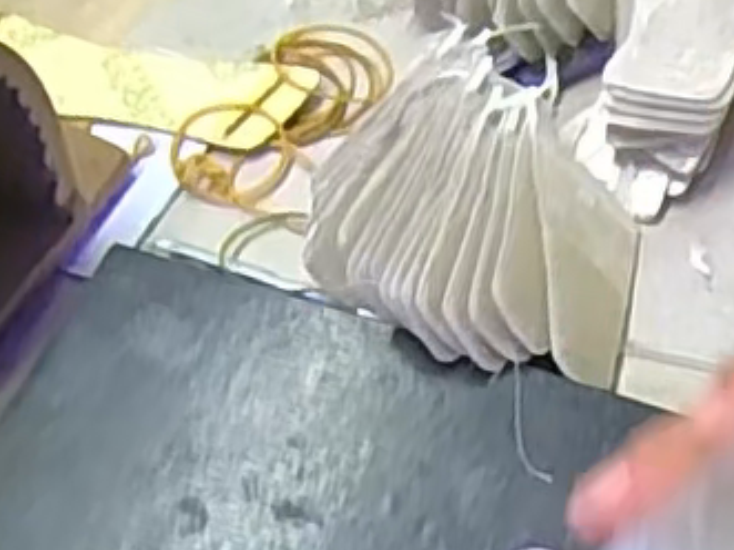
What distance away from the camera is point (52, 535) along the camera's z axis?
390 mm

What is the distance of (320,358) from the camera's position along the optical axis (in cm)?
41.4

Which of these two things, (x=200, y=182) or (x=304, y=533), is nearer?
(x=304, y=533)

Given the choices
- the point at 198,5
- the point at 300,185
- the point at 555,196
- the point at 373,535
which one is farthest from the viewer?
the point at 198,5

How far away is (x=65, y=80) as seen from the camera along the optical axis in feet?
1.663

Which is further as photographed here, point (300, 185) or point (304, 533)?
point (300, 185)

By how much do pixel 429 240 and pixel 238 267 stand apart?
81 mm

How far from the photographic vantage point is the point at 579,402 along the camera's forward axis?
1.315 ft

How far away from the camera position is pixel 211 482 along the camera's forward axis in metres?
0.396

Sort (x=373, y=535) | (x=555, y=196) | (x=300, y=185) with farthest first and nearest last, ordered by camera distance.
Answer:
(x=300, y=185), (x=555, y=196), (x=373, y=535)

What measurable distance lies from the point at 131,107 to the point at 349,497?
19.0cm

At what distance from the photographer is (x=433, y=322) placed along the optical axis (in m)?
0.401

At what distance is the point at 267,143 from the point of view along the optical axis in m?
0.488

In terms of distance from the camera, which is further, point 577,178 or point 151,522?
point 577,178

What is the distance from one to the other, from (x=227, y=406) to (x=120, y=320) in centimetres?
5.0

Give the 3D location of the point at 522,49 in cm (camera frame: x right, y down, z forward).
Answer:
(5.9, -8.6, 48.7)

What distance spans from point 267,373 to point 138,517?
2.30 inches

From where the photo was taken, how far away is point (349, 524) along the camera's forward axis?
1.262 feet

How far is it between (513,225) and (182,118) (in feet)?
0.486

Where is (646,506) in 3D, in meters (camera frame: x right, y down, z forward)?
(0.059, 0.049, 0.272)

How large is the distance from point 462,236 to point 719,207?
0.373 ft

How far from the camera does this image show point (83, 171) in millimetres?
481

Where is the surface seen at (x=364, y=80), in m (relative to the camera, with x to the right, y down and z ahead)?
(-0.001, -0.076, 0.505)
